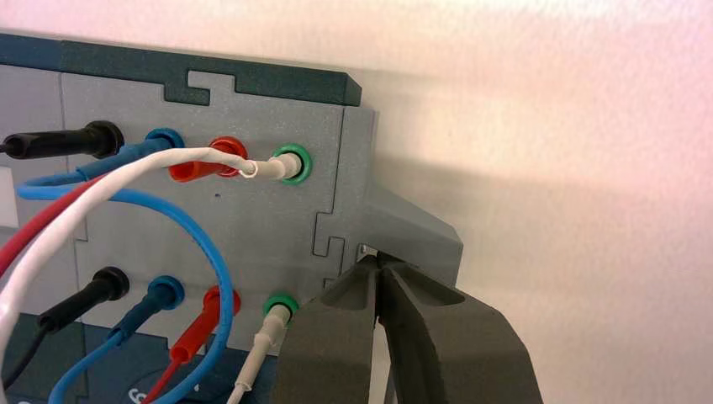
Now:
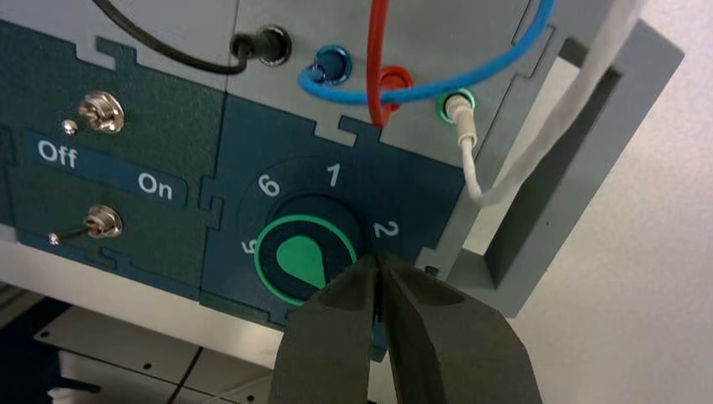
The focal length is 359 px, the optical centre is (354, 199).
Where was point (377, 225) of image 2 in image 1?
out of view
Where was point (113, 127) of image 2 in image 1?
out of view
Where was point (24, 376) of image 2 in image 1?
out of view
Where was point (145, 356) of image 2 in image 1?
out of view
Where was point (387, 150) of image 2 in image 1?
[236, 355]
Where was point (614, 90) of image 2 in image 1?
hidden
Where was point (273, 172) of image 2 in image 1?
[140, 386]
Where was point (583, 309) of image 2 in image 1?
out of view
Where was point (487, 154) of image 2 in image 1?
hidden
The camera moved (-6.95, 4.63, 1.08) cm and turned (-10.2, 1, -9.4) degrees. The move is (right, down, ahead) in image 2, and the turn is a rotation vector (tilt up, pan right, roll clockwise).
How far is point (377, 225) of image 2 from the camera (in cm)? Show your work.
Same point in image 1: out of view, so can't triangulate
Estimated depth ≈ 15.1 cm
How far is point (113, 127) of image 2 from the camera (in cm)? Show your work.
Same point in image 1: out of view, so can't triangulate
Estimated depth ≈ 14.8 cm
